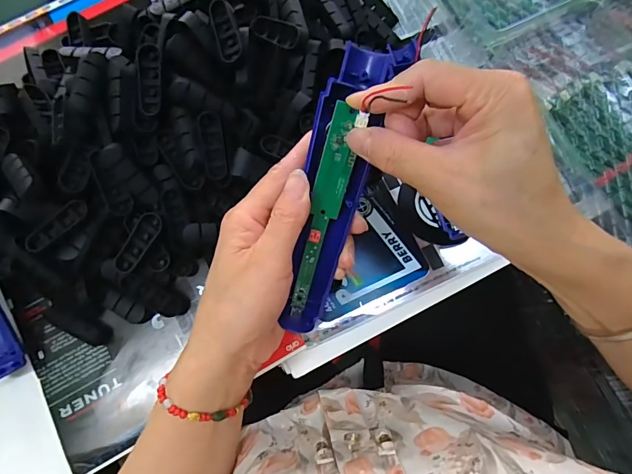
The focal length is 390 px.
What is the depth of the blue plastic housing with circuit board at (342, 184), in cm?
23.7
